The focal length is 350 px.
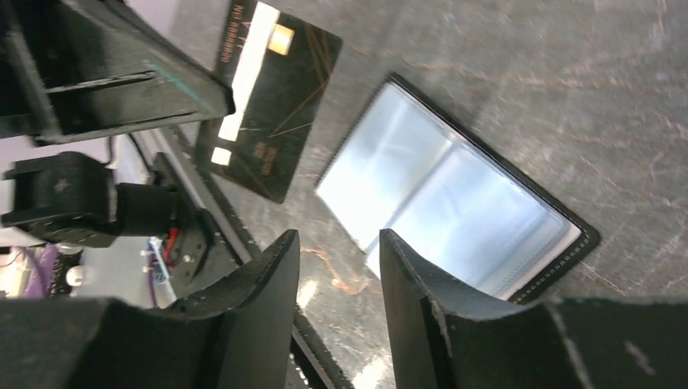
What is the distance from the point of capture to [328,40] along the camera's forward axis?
0.150m

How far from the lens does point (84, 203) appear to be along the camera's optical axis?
329mm

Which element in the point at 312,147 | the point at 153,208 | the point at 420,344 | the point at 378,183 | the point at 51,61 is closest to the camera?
the point at 420,344

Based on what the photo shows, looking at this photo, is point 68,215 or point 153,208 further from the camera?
point 153,208

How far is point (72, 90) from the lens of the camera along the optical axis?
0.162 m

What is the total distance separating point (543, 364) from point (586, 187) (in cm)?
16.2

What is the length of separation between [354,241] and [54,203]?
0.280 m

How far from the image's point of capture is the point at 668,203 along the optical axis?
142mm

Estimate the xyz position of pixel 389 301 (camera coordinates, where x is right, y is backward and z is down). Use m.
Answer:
(0.014, -0.107, 0.032)

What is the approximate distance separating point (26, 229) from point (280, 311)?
13.90 inches

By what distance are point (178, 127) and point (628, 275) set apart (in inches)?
19.16

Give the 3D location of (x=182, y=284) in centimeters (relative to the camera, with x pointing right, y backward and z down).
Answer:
(-18.4, -40.2, 10.2)

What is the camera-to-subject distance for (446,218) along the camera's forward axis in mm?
194

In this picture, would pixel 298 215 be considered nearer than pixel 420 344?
No

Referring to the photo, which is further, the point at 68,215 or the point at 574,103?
the point at 68,215

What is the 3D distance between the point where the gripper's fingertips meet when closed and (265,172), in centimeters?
5.5

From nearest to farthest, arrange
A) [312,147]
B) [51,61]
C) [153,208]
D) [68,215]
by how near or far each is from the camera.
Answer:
[51,61] < [312,147] < [68,215] < [153,208]

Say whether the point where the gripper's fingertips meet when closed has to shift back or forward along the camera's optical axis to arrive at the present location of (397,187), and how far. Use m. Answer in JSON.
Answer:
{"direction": "forward", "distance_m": 0.069}

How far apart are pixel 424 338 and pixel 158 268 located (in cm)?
47.0

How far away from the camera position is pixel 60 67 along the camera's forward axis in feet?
0.522

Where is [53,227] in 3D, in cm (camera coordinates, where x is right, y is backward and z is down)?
(-26.7, -32.0, 2.9)

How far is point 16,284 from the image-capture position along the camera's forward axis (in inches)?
40.98

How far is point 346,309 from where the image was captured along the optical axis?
0.250 metres

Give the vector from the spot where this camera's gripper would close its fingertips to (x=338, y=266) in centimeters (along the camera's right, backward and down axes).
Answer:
(-0.2, -10.9, 3.5)

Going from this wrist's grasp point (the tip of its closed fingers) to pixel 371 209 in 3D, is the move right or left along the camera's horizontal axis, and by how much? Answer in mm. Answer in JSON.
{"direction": "right", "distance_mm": 20}

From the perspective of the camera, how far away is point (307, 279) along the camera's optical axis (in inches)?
11.01
